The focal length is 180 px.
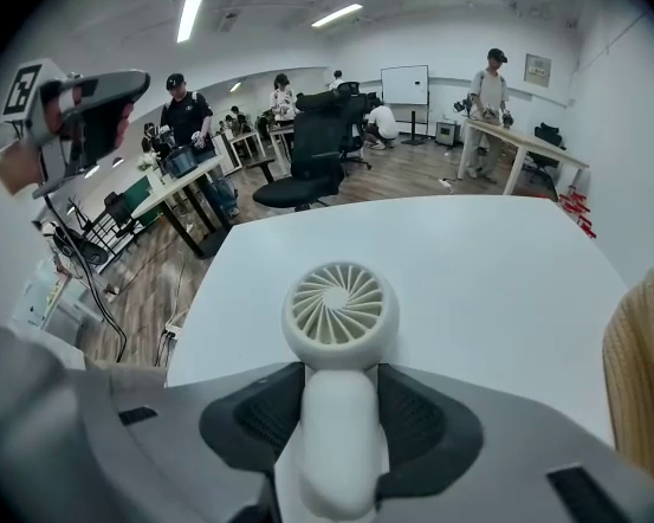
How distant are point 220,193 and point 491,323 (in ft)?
9.029

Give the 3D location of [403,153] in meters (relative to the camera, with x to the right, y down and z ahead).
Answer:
(1.460, -2.161, 3.120)

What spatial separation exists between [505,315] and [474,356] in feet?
0.219

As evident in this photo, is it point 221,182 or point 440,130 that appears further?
point 440,130

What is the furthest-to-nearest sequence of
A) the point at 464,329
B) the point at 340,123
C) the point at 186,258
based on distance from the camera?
the point at 186,258 → the point at 340,123 → the point at 464,329

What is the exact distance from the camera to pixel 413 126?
3.208 meters

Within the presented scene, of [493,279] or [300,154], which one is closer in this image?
[493,279]

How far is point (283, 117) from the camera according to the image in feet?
8.223

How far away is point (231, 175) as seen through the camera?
418.7 centimetres

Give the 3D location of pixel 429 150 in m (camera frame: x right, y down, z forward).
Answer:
(2.069, -2.348, 3.132)

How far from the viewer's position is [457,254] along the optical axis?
0.685 ft

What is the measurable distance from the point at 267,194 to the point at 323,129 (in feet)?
2.244

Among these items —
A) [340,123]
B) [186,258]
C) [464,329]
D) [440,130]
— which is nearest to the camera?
[464,329]

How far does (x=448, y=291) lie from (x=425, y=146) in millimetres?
4699

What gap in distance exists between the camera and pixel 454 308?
0.162 m

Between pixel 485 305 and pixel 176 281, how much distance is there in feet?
7.721

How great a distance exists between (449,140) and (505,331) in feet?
15.045

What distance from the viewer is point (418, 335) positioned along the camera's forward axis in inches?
6.02

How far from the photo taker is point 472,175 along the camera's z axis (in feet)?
6.574

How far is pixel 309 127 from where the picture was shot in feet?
4.345

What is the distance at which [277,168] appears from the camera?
11.303 feet

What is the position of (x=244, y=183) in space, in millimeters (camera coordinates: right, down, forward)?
(-1633, -1534, 3332)

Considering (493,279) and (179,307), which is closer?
(493,279)
